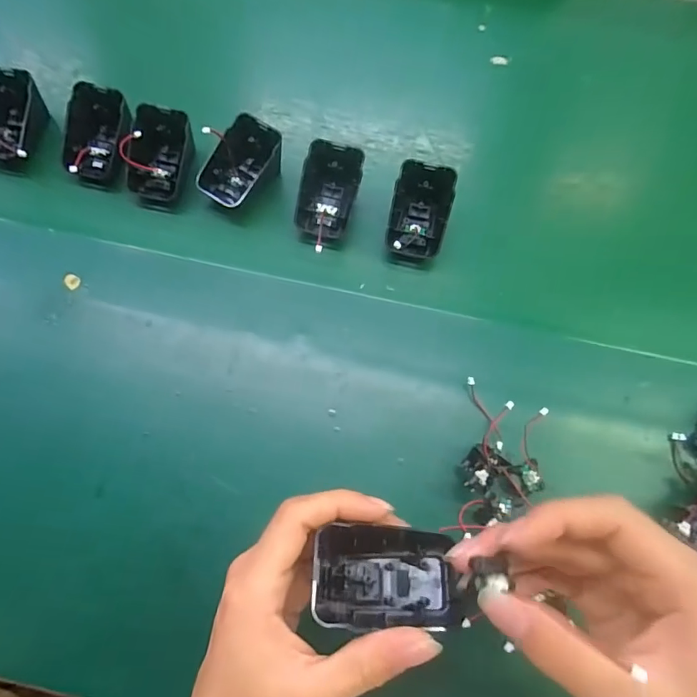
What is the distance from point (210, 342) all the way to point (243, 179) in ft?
0.45

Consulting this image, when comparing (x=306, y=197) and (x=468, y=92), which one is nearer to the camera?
(x=306, y=197)

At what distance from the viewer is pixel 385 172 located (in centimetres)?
42.4

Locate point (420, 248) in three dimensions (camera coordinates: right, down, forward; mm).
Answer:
(56, -78, 387)

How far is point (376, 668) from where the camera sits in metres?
0.19

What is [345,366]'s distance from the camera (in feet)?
1.14

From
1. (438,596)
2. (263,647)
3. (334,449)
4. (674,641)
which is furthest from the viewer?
(334,449)

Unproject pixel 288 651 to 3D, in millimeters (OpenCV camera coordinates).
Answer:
(-26, 131, 203)

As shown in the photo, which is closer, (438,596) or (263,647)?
(263,647)

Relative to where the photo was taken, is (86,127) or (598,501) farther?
(86,127)

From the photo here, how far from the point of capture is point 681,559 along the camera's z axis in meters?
0.18

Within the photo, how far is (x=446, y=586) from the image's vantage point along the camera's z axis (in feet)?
0.75

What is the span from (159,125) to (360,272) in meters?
0.19

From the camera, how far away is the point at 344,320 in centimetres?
35.4

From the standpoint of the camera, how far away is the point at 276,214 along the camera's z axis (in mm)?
419

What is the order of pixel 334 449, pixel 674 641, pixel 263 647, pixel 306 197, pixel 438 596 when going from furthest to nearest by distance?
pixel 306 197
pixel 334 449
pixel 438 596
pixel 263 647
pixel 674 641

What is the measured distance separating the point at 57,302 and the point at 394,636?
1.084 ft

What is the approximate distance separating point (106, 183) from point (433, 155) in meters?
0.28

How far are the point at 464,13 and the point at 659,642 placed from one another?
0.54 meters

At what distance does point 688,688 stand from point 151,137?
46.0cm

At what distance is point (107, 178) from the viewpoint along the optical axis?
406 mm

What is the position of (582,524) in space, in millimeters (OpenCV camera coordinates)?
(91, 68, 185)

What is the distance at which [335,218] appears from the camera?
1.288ft
